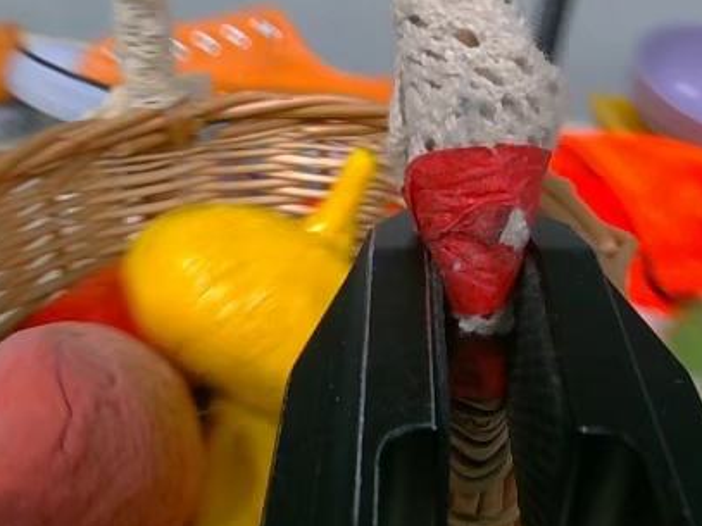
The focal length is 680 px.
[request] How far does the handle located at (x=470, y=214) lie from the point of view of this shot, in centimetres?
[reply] Roughly 7.2 centimetres.
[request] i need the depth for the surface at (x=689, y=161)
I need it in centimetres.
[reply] Roughly 37.3 centimetres.
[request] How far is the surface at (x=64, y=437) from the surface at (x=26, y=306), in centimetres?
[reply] Roughly 10.8 centimetres.
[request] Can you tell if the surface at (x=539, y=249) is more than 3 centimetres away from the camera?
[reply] Yep.
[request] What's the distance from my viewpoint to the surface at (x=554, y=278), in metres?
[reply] Roughly 0.071 metres.
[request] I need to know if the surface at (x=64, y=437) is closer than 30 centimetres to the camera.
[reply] Yep.
